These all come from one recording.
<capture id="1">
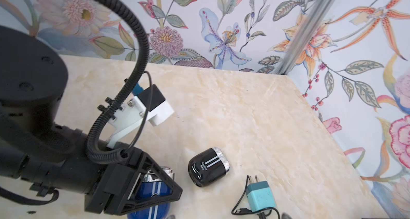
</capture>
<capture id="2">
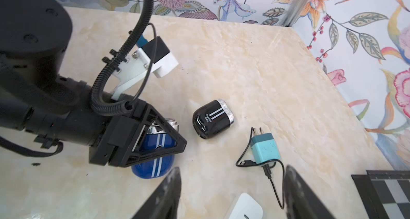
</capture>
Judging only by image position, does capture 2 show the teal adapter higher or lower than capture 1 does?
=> higher
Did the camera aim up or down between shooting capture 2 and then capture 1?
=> up
